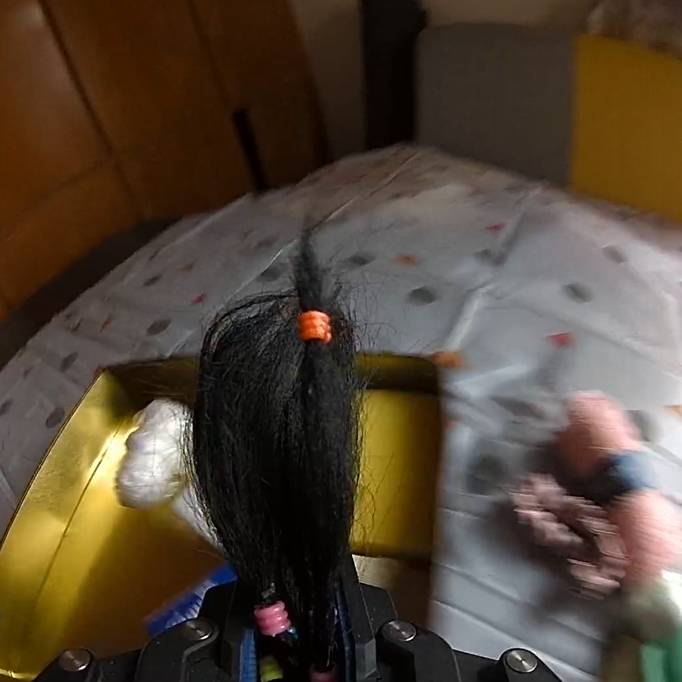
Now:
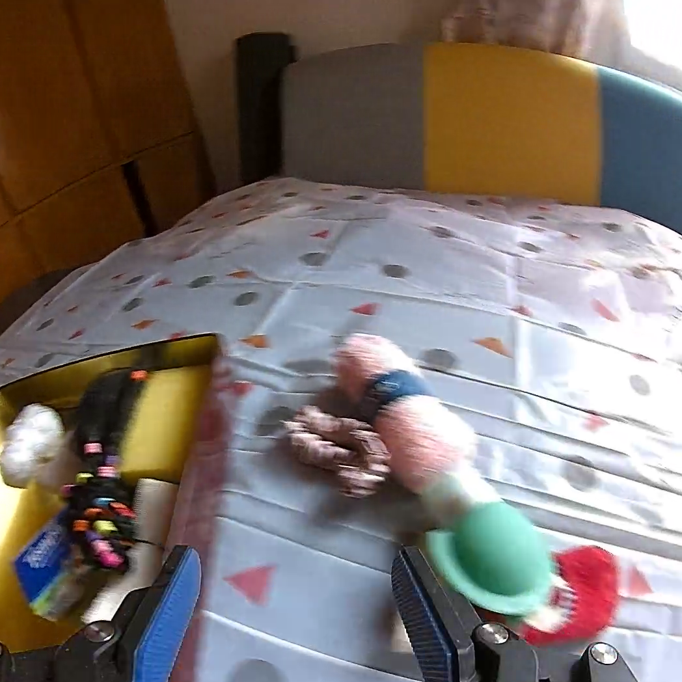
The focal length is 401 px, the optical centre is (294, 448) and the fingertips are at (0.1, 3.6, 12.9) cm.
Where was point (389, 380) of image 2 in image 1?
[624, 464]
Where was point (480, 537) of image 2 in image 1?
out of view
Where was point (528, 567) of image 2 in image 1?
out of view
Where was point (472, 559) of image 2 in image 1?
[674, 681]
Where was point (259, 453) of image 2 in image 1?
[474, 518]
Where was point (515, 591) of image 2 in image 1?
out of view
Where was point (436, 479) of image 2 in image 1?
[655, 589]
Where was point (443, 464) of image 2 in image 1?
[663, 574]
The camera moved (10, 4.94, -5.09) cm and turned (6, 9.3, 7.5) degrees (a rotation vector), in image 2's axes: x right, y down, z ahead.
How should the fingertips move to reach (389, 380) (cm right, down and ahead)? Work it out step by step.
Match in image 1: (624, 464)
Lens distortion: too large to triangulate
Depth ~ 25.2 cm
Right of the camera ~ 6.1 cm
Down from the camera ~ -4.4 cm
From the fingertips = (right, down, depth) - fingertips = (6.1, -4.4, 25.2) - (0.1, 3.6, 12.9) = (6.0, -8.0, 12.3) cm
Between the fingers? no
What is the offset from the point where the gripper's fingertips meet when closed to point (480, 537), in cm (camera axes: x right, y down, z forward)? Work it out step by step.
Match in image 1: out of view, so can't triangulate
Depth ~ 17.2 cm
Right of the camera ~ 8.8 cm
Down from the camera ~ 4.2 cm
From the fingertips = (right, down, depth) - fingertips = (8.8, 4.2, 17.2) - (0.1, 3.6, 12.9) = (8.7, 0.6, 4.3) cm
Between the fingers? no
